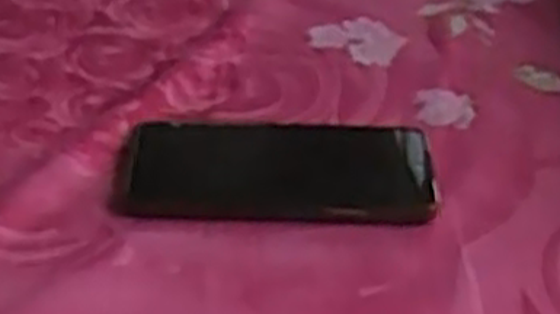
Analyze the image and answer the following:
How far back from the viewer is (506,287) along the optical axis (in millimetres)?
506

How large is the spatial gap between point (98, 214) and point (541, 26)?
0.324m

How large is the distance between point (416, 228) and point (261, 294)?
0.309 ft

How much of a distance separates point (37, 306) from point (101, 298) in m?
0.029

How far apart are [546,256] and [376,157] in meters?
0.103

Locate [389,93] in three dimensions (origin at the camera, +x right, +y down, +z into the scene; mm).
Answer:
(64, -37, 627)

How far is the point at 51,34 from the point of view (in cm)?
66.8

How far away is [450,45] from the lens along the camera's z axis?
675 millimetres

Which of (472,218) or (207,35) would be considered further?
(207,35)

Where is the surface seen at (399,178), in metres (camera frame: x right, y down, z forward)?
(0.062, 0.011, 0.551)

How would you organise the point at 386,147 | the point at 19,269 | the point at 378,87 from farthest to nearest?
1. the point at 378,87
2. the point at 386,147
3. the point at 19,269

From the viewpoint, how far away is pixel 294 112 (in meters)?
0.622

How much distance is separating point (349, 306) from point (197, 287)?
7.3 centimetres

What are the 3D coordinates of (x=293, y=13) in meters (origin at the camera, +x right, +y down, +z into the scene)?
(0.008, -0.091, 0.680)

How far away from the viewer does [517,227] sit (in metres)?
0.538

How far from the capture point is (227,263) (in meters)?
0.513

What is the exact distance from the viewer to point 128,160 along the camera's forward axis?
55.9 centimetres

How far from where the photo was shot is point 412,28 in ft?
2.246

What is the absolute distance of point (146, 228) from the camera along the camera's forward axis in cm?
52.9

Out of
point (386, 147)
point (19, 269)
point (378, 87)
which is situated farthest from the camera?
point (378, 87)

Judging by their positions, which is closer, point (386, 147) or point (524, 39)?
point (386, 147)

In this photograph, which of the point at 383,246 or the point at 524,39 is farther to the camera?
the point at 524,39

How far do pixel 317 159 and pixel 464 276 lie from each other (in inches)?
4.05
